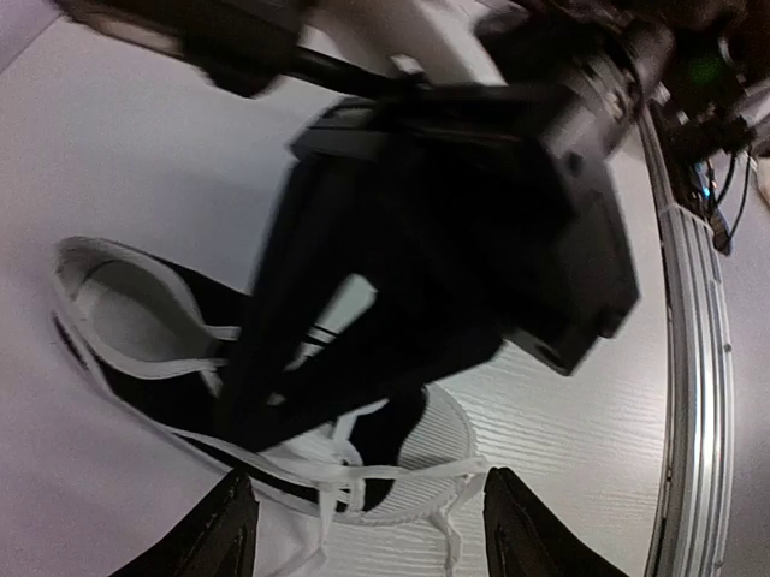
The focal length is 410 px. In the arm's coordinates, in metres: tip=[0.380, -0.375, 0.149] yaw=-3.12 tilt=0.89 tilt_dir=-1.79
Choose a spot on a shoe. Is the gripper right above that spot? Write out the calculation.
Shoe: at (397, 462)
Where the gripper would land: (316, 473)
Gap right in the picture ≈ 0.042 m
Gap up in the picture ≈ 0.005 m
Picture right, in the arm's axes = (cos(yaw), sin(yaw)) = (cos(-3.12), sin(-3.12)) = (-1.000, -0.022)
Picture up, in the arm's axes = (-sin(yaw), cos(yaw)) = (0.022, -1.000)
Move = gap right * picture right + gap up * picture up = 0.042 * (-1.000, -0.022) + 0.005 * (0.022, -1.000) = (-0.042, -0.006) m
Target = tip + move = (0.380, -0.375) + (-0.042, -0.006) = (0.338, -0.381) m
Distance to move = sqrt((-0.042)^2 + (-0.006)^2) = 0.042 m
Lined up (within 0.02 m)? 0.042 >= 0.02, so no
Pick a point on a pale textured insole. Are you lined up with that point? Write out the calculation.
Pale textured insole: at (135, 313)
Where the gripper would land: (316, 473)
Gap right in the picture ≈ -0.098 m
Gap up in the picture ≈ 0.072 m
Picture right, in the arm's axes = (cos(yaw), sin(yaw)) = (cos(-3.12), sin(-3.12)) = (-1.000, -0.022)
Picture up, in the arm's axes = (-sin(yaw), cos(yaw)) = (0.022, -1.000)
Move = gap right * picture right + gap up * picture up = -0.098 * (-1.000, -0.022) + 0.072 * (0.022, -1.000) = (0.100, -0.070) m
Target = tip + move = (0.380, -0.375) + (0.100, -0.070) = (0.480, -0.445) m
Distance to move = sqrt(0.100^2 + (-0.070)^2) = 0.122 m
Lined up (within 0.02 m)? 0.122 >= 0.02, so no
